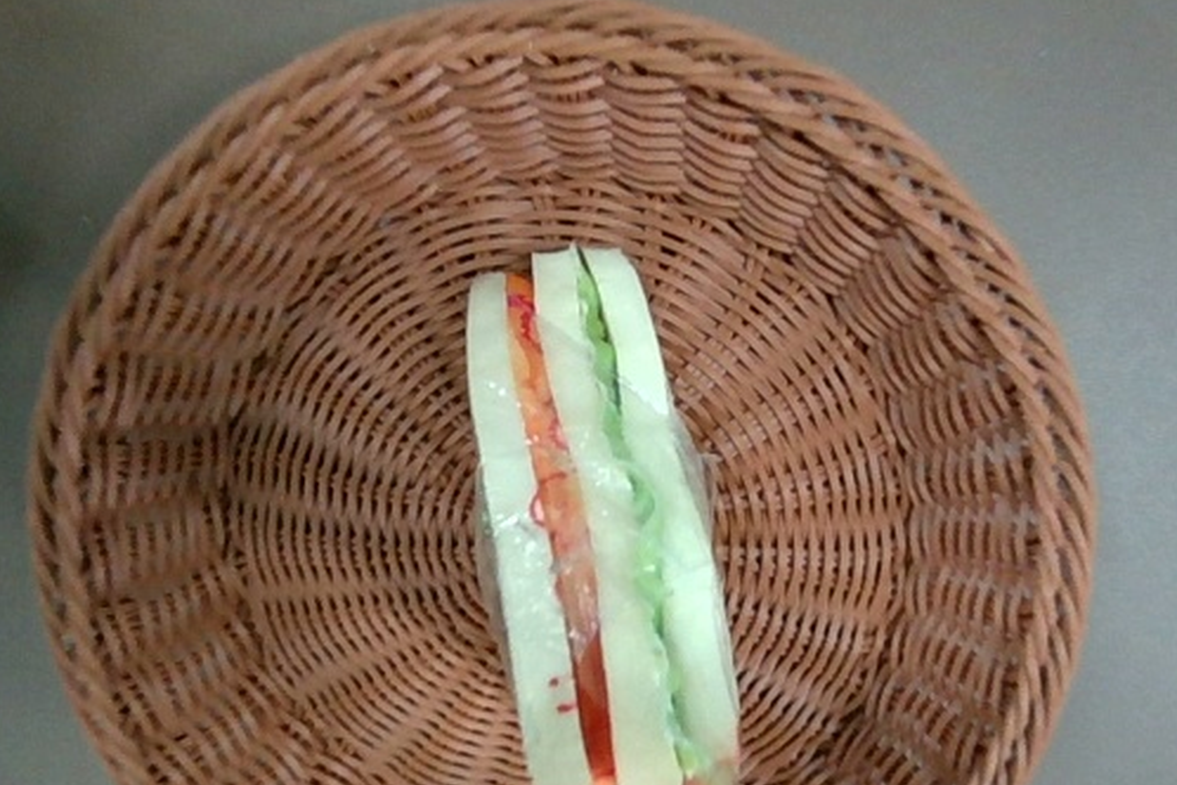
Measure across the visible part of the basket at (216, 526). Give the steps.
Real size ≈ 29.1 cm
Edges: (109, 768), (1013, 253)
Size in the image = sqrt((1013 - 109)^2 + (768 - 253)^2) = 1040 px
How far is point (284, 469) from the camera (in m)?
0.292
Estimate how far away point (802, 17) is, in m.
0.270
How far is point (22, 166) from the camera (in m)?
0.288
